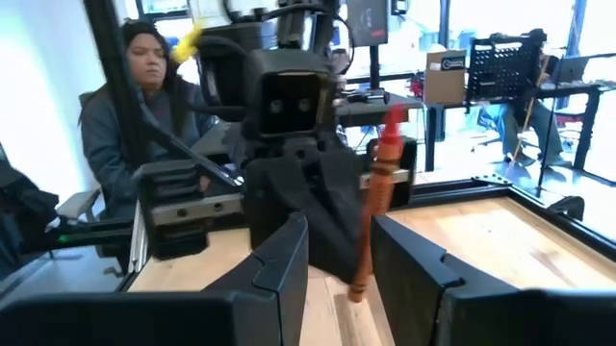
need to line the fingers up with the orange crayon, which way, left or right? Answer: right
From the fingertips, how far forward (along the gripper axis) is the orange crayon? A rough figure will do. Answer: ~0.01 meters
